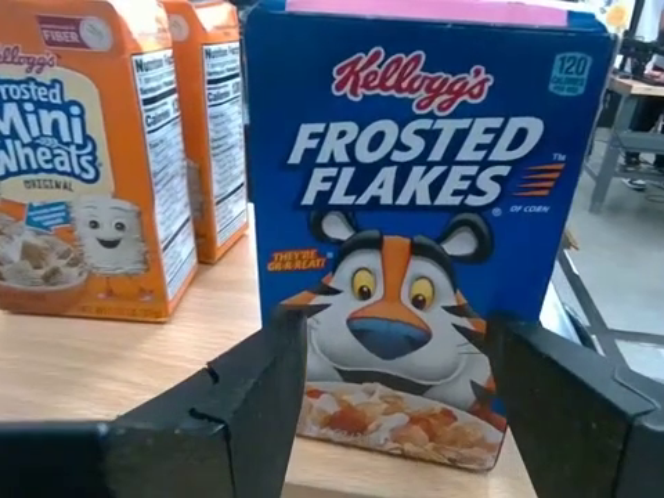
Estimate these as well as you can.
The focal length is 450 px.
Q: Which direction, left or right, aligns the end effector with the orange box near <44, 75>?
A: left
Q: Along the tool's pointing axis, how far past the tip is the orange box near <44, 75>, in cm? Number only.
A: 6.1
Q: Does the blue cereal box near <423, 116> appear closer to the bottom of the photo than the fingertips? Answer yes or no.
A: no
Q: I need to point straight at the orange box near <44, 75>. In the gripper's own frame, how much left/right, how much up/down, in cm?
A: left by 11.5 / up by 5.8
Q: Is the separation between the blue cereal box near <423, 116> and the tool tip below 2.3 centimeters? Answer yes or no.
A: no
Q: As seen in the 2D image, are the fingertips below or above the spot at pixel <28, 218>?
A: below
